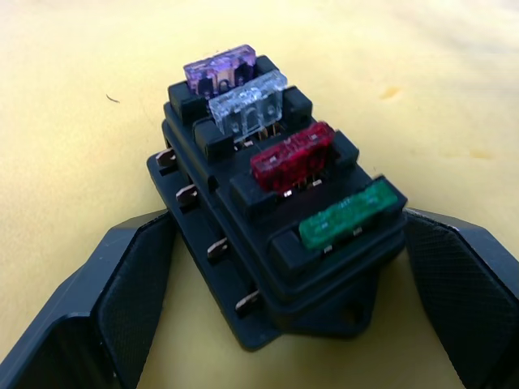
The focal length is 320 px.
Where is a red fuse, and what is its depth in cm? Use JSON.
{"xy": [296, 158], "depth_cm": 7.6}
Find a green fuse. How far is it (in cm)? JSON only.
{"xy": [337, 222], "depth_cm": 6.9}
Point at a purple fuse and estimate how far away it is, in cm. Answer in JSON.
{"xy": [212, 76], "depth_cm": 8.9}
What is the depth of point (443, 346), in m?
0.075
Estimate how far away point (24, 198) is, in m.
0.103
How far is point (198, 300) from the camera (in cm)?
8.8
